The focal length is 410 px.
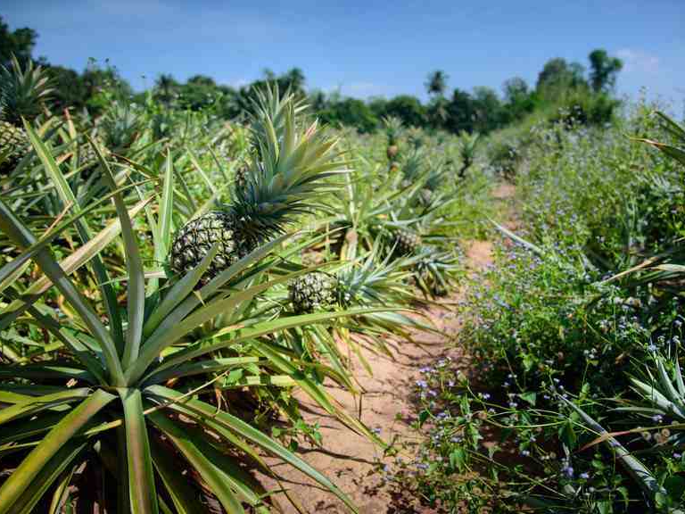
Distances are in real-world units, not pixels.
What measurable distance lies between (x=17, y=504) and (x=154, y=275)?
3.53 feet

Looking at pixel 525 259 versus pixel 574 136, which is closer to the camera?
pixel 525 259

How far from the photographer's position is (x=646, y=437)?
189 cm

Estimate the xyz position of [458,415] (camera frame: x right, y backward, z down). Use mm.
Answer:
(795, -2678, 1072)

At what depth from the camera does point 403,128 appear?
27.1 feet

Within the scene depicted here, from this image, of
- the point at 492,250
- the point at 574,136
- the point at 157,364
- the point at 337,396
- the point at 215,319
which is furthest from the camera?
the point at 574,136

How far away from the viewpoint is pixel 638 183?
435 cm

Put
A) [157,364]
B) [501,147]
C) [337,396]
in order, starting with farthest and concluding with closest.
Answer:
[501,147] → [337,396] → [157,364]

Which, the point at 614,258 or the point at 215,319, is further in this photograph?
the point at 614,258

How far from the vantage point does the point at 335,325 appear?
221 centimetres

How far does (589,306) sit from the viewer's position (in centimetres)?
275

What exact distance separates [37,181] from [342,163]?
9.64ft

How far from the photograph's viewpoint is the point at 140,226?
12.2 feet

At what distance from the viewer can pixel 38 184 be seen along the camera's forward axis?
358 cm

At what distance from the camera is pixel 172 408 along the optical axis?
1.82 meters

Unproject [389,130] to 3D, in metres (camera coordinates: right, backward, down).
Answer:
(0.85, -7.09, -2.22)

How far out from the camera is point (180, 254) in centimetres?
213

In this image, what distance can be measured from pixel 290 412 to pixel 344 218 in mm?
2213

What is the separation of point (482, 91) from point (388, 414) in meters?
75.4

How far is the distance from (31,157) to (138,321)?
2116mm

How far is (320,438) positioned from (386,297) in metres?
1.42

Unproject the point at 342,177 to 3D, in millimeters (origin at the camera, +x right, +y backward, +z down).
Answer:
(25, -4931, -966)
